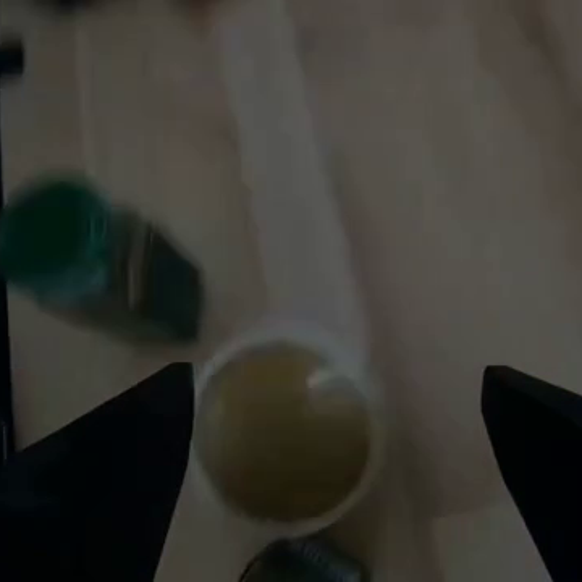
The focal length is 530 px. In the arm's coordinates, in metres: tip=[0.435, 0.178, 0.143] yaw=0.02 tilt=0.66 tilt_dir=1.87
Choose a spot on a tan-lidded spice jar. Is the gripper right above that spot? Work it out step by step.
Tan-lidded spice jar: pixel (285, 435)
Going straight down, the gripper lands at: (365, 397)
Error right in the image ~ -0.022 m
Error up in the image ~ -0.011 m
Image right, in the arm's axes = (cos(yaw), sin(yaw)) = (cos(0.02), sin(0.02)) = (1.000, 0.020)
Image up, in the arm's axes = (-sin(yaw), cos(yaw)) = (-0.020, 1.000)
Move = error right * image right + error up * image up = -0.022 * (1.000, 0.020) + (-0.011) * (-0.020, 1.000) = (-0.022, -0.011) m
New position = tip + move = (0.435, 0.178) + (-0.022, -0.011) = (0.413, 0.167) m
Distance to move = sqrt((-0.022)**2 + (-0.011)**2) = 0.025 m
Lined up (within 0.02 m)? 0.025 >= 0.02, so no
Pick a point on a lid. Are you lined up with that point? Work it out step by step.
Lid: pixel (50, 236)
Going straight down, the gripper lands at: (365, 397)
Error right in the image ~ -0.109 m
Error up in the image ~ 0.057 m
Image right, in the arm's axes = (cos(yaw), sin(yaw)) = (cos(0.02), sin(0.02)) = (1.000, 0.020)
Image up, in the arm's axes = (-sin(yaw), cos(yaw)) = (-0.020, 1.000)
Move = error right * image right + error up * image up = -0.109 * (1.000, 0.020) + 0.057 * (-0.020, 1.000) = (-0.110, 0.055) m
New position = tip + move = (0.435, 0.178) + (-0.110, 0.055) = (0.325, 0.233) m
Distance to move = sqrt((-0.110)**2 + 0.055**2) = 0.123 m
Lined up (within 0.02 m)? 0.123 >= 0.02, so no
